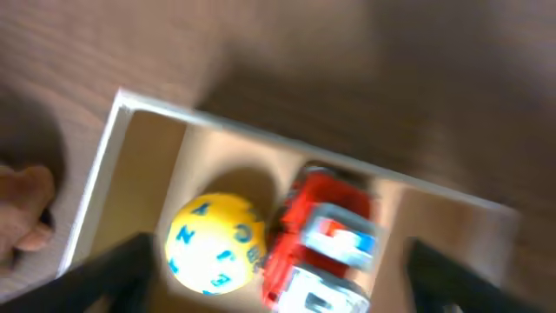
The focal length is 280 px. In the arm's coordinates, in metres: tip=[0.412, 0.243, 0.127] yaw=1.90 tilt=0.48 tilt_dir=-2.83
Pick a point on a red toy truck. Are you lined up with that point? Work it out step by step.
Red toy truck: pixel (323, 240)
Going straight down, the gripper lands at: (274, 205)
Offset right in the image ≈ 0.029 m
Offset up in the image ≈ -0.012 m
Image right, in the arm's axes = (cos(yaw), sin(yaw)) = (cos(1.90), sin(1.90)) = (-0.323, 0.946)
Image up, in the arm's axes = (-sin(yaw), cos(yaw)) = (-0.946, -0.323)
Move = offset right × image right + offset up × image up = 0.029 × (-0.323, 0.946) + (-0.012) × (-0.946, -0.323) = (0.002, 0.031) m
Target = tip + move = (0.412, 0.243) + (0.002, 0.031) = (0.414, 0.274) m
Length of the move = √(0.002² + 0.031²) = 0.031 m
Lined up (within 0.02 m)? 0.031 ≥ 0.02, so no
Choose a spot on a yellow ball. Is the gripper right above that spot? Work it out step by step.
Yellow ball: pixel (215, 248)
Going straight down, the gripper lands at: (274, 205)
Offset right in the image ≈ -0.037 m
Offset up in the image ≈ -0.019 m
Image right, in the arm's axes = (cos(yaw), sin(yaw)) = (cos(1.90), sin(1.90)) = (-0.323, 0.946)
Image up, in the arm's axes = (-sin(yaw), cos(yaw)) = (-0.946, -0.323)
Move = offset right × image right + offset up × image up = -0.037 × (-0.323, 0.946) + (-0.019) × (-0.946, -0.323) = (0.030, -0.029) m
Target = tip + move = (0.412, 0.243) + (0.030, -0.029) = (0.442, 0.214) m
Length of the move = √(0.030² + (-0.029)²) = 0.042 m
Lined up (within 0.02 m)? 0.042 ≥ 0.02, so no
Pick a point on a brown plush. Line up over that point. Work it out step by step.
Brown plush: pixel (28, 183)
Going straight down, the gripper lands at: (274, 205)
Offset right in the image ≈ -0.185 m
Offset up in the image ≈ 0.018 m
Image right, in the arm's axes = (cos(yaw), sin(yaw)) = (cos(1.90), sin(1.90)) = (-0.323, 0.946)
Image up, in the arm's axes = (-sin(yaw), cos(yaw)) = (-0.946, -0.323)
Move = offset right × image right + offset up × image up = -0.185 × (-0.323, 0.946) + 0.018 × (-0.946, -0.323) = (0.043, -0.181) m
Target = tip + move = (0.412, 0.243) + (0.043, -0.181) = (0.455, 0.062) m
Length of the move = √(0.043² + (-0.181)²) = 0.186 m
Lined up before moving (within 0.02 m)? 0.186 ≥ 0.02, so no
